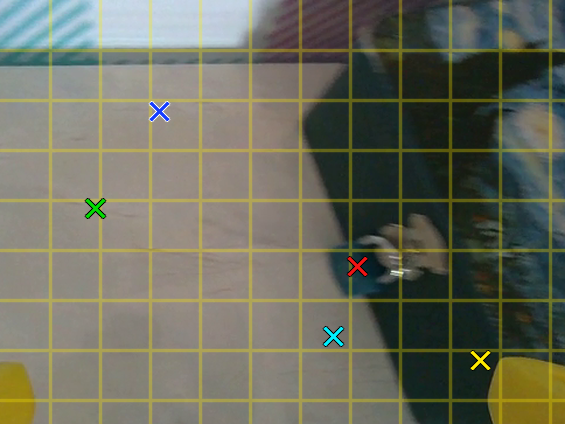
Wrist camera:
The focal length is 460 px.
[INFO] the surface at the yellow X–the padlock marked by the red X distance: 0.062 m
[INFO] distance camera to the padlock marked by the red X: 0.208 m
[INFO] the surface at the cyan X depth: 0.216 m
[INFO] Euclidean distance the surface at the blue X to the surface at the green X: 0.056 m
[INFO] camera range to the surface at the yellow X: 0.166 m
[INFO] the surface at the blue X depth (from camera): 0.216 m
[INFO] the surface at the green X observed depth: 0.195 m
